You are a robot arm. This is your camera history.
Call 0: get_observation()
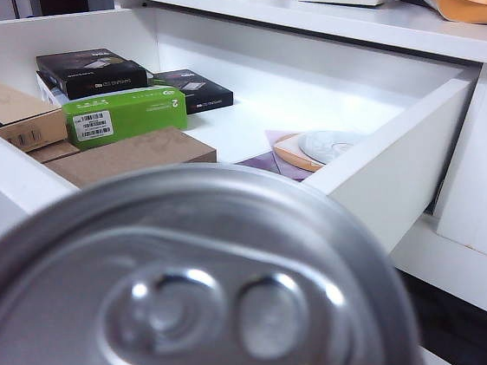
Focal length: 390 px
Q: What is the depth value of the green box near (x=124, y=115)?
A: 48.3 centimeters.
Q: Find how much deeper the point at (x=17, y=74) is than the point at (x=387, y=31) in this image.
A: 18.4 centimeters.
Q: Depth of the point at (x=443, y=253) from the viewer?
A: 44.6 centimeters.
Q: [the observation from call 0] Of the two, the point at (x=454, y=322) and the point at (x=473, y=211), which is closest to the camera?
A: The point at (x=473, y=211).
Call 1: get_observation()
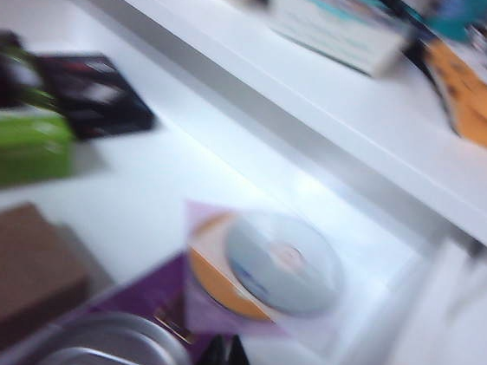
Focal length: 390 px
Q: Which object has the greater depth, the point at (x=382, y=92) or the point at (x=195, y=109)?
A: The point at (x=195, y=109).
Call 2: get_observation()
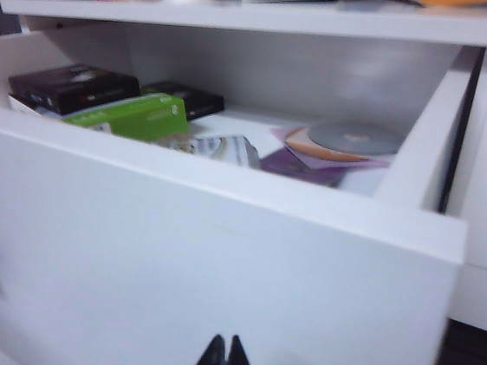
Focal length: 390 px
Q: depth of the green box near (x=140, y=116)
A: 45.4 centimeters.
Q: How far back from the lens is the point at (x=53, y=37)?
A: 58.7 centimeters.
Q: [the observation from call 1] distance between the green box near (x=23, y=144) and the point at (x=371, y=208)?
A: 30.3 centimeters.
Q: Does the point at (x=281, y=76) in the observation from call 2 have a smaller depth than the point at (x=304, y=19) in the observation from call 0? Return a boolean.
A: False
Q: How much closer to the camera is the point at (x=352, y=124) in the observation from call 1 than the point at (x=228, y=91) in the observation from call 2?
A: 35.2 centimeters.
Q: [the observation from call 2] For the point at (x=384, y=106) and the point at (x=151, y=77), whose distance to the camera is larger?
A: The point at (x=151, y=77).
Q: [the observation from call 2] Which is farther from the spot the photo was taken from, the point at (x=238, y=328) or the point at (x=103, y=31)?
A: The point at (x=103, y=31).
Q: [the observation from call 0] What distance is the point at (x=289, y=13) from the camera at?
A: 46.4 centimeters.
